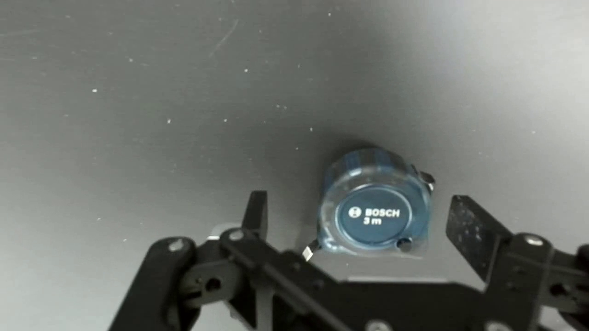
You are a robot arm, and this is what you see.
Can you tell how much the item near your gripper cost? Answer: No, I can't tell its price from a photo.
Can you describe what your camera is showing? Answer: A blue Bosch tape measure sits on a plain grey surface near the black jaws of my gripper.
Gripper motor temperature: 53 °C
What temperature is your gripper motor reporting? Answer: 53 °C
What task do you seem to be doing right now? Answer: Picking up a tape measure
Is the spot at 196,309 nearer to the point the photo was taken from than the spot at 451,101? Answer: Yes
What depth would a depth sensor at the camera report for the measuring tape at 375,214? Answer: ~0.182 meters
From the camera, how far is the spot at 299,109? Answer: ~0.203 meters
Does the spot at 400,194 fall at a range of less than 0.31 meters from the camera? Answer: Yes
